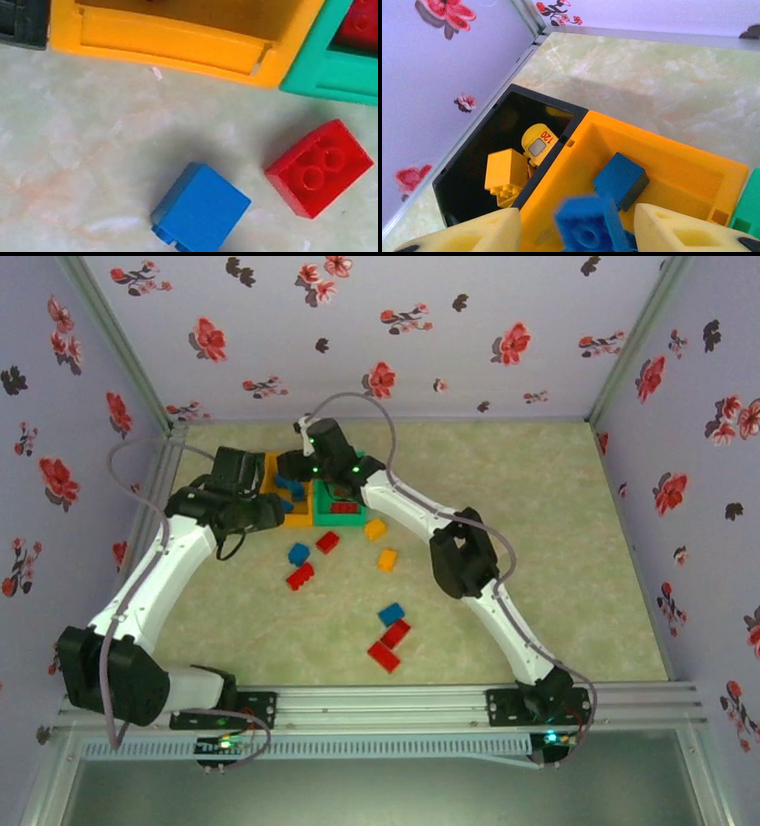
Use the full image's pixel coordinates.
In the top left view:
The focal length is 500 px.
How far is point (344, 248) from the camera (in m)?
0.287
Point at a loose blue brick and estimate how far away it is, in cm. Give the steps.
Location: (200, 210)
Edge pixels: (175, 245), (224, 179)
Apparent size = √((224 − 175)² + (245 − 179)²) = 82 px
True size ≈ 4.1 cm
Depth = focal length × true size / apparent size = 500 × 4.1 / 82 = 25.0 cm
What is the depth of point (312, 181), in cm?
26.9
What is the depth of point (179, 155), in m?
0.281
